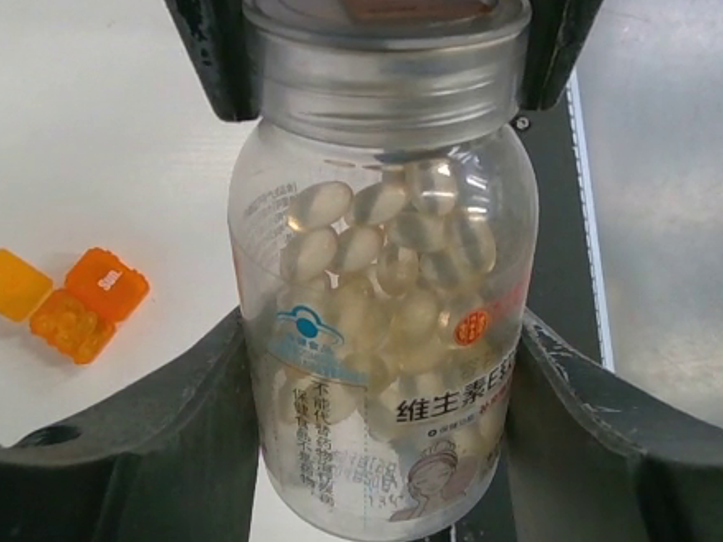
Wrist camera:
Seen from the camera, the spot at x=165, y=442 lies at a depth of 8.4 cm.
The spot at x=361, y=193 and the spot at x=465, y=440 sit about 5.2 cm from each other.
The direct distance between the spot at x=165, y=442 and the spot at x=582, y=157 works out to 43.8 cm.
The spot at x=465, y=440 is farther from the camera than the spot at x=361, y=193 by 2.8 cm.
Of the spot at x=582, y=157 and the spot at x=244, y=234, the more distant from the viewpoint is the spot at x=582, y=157.
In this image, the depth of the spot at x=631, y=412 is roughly 8.2 cm.
